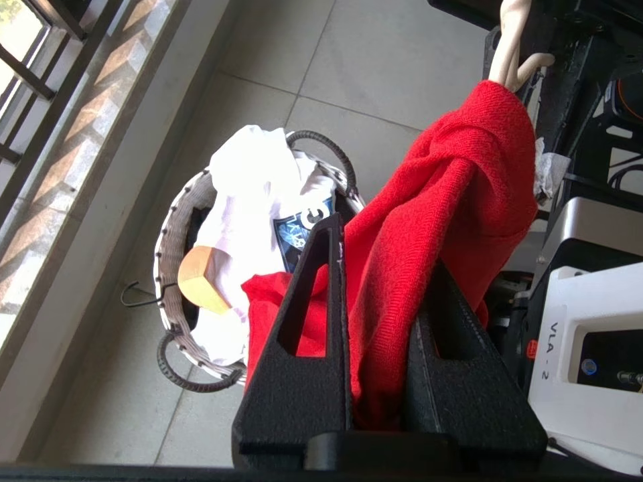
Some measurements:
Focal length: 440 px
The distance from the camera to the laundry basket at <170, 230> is 73 cm.
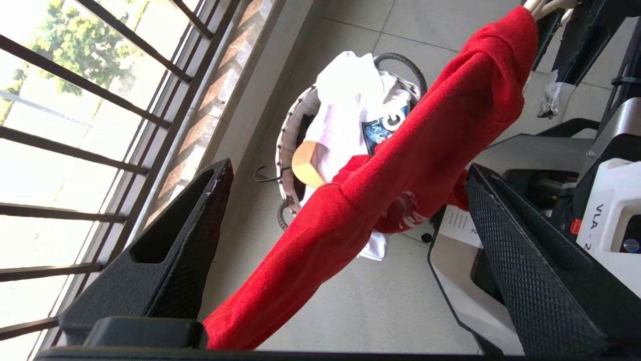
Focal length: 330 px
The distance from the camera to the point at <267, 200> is 110 cm.
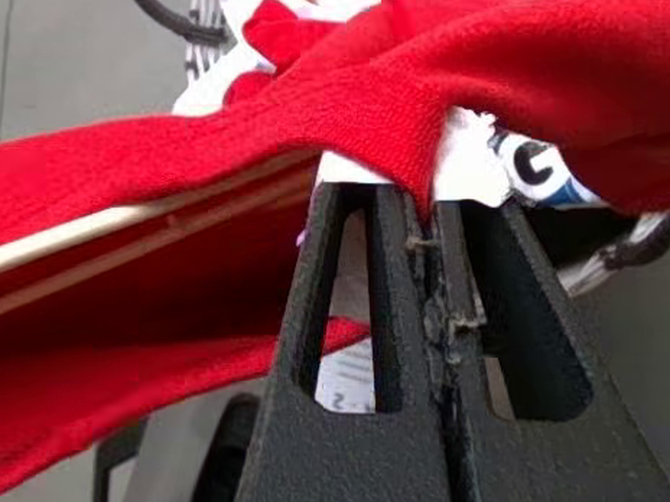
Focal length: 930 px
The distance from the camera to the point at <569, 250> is 61 cm.
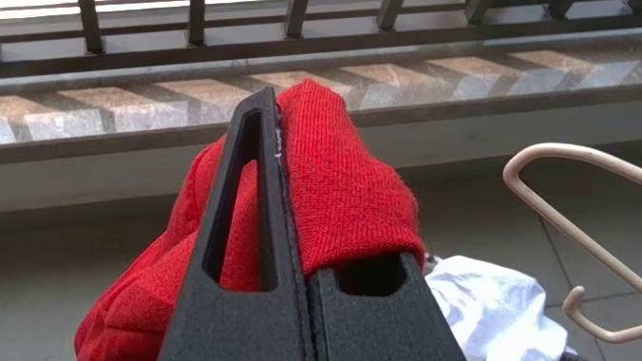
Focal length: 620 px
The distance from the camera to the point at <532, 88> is 93 cm.
